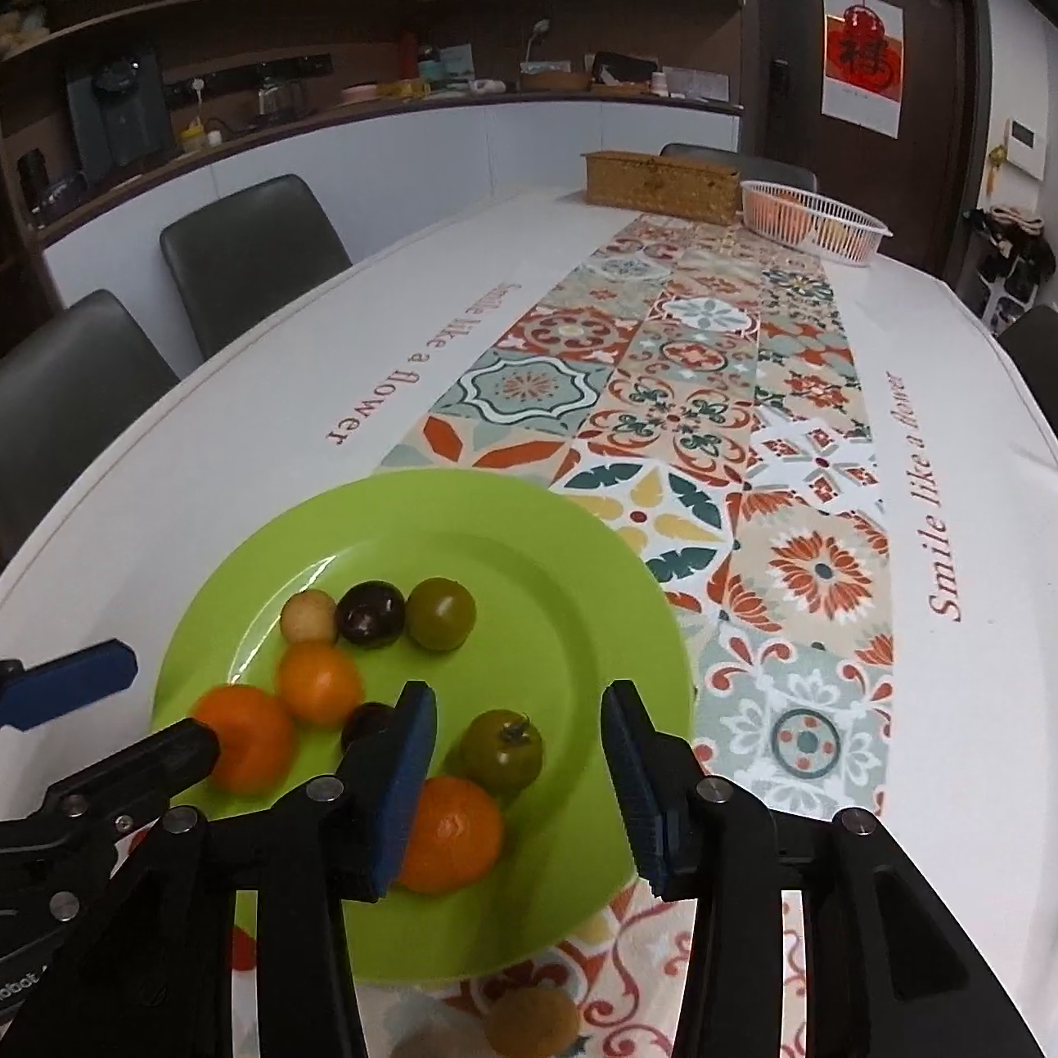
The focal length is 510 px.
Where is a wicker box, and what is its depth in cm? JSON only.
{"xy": [623, 180], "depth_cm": 64.8}
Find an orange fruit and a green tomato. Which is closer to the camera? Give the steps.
Orange fruit: at (454, 845), depth ~ 12.3 cm
Green tomato: at (500, 753), depth ~ 15.0 cm
Depths: 12.3 < 15.0
Answer: orange fruit
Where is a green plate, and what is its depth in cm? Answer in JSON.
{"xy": [573, 616], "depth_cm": 20.0}
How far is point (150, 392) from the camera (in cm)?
60.5
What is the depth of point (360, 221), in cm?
104.5
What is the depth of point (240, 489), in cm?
28.3
